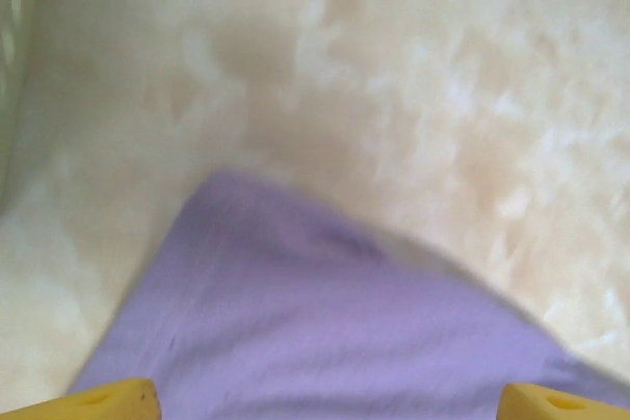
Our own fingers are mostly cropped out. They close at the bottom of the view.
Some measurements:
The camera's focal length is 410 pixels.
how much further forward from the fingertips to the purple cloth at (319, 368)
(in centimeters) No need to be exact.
7 cm

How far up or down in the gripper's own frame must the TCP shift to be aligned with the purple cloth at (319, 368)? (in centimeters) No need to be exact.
down: 5 cm

